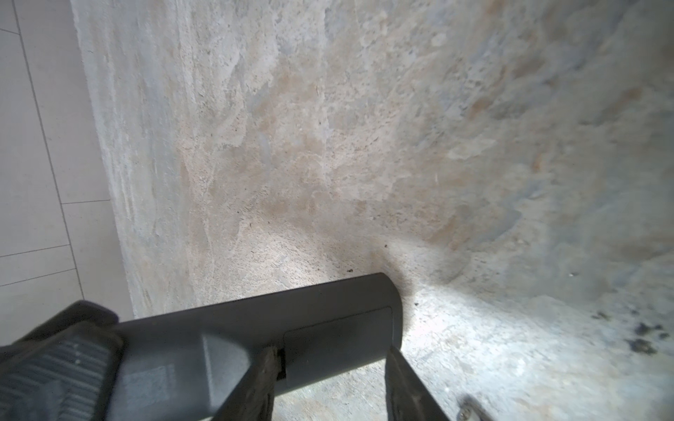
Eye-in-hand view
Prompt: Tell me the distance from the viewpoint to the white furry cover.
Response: white furry cover not found

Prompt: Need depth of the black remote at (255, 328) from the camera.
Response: approximately 96 mm

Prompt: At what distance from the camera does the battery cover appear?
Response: approximately 106 mm

